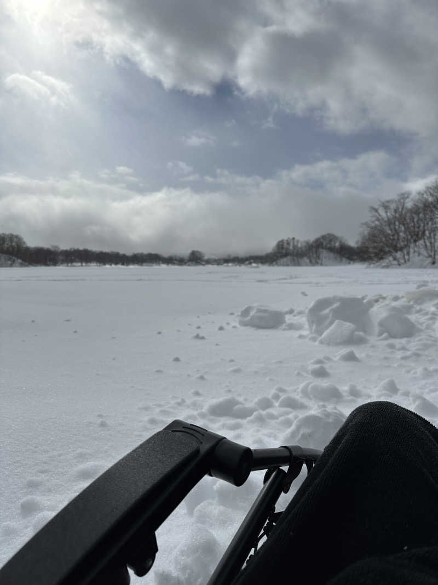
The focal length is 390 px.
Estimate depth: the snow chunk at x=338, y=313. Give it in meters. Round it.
3.0m.

